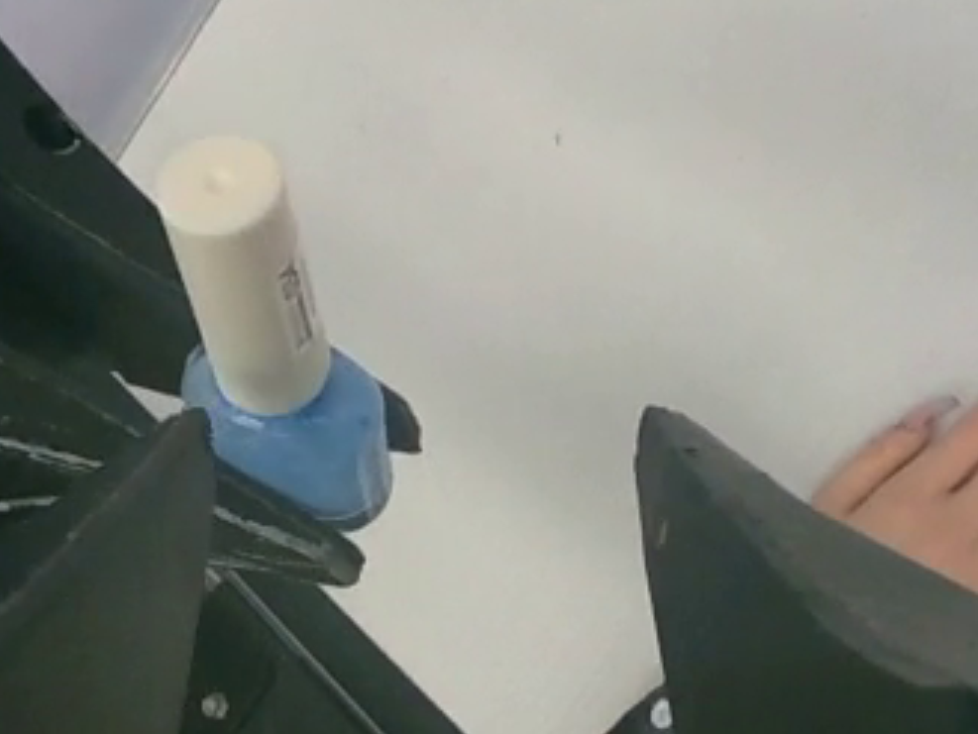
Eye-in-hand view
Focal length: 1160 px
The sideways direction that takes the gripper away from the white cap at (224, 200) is right.
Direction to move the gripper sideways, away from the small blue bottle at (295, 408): right.
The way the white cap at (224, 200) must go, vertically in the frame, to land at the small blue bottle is down.
